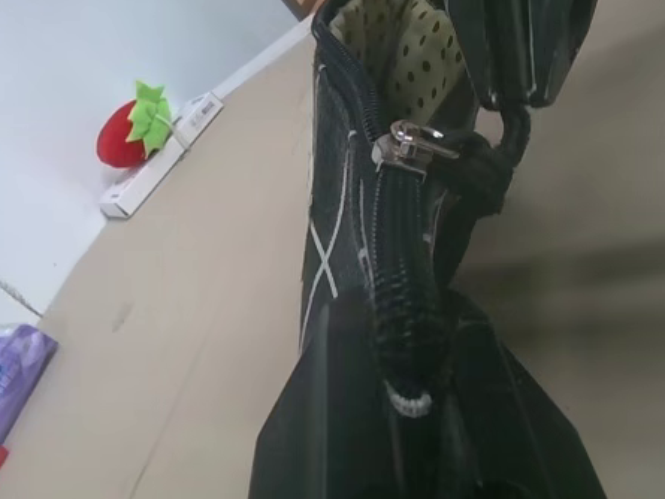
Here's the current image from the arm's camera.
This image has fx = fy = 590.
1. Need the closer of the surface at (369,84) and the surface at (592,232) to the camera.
The surface at (369,84)
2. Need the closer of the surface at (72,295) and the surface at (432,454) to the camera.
The surface at (432,454)
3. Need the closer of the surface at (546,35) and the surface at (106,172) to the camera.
The surface at (546,35)
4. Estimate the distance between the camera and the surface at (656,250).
Approx. 0.152 m
